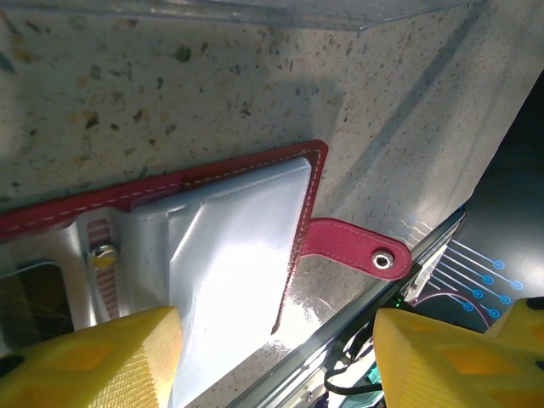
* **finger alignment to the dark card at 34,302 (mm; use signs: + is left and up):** [50, 24]
